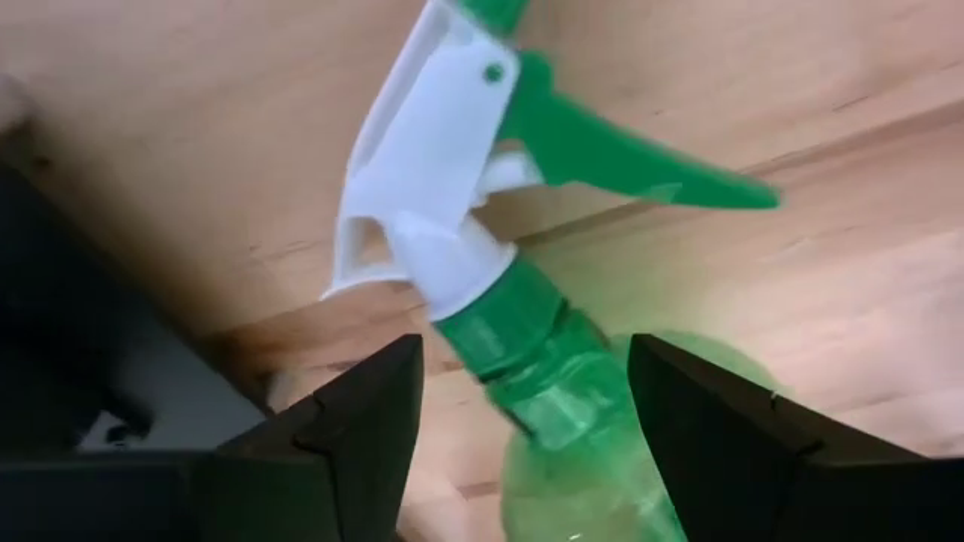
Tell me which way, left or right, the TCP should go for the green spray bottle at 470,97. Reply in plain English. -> The green spray bottle at 470,97 lies to the gripper's left.
